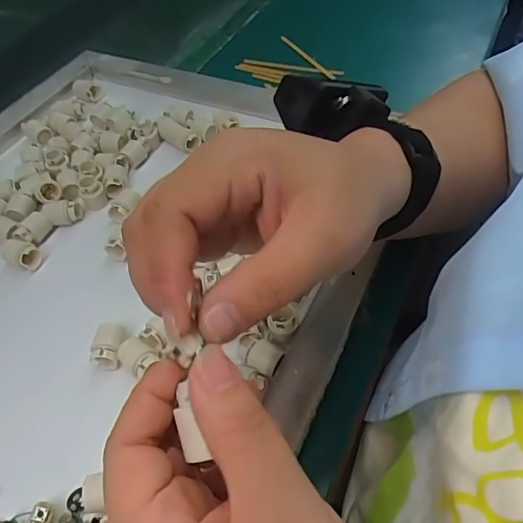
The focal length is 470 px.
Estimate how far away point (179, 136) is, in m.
0.448
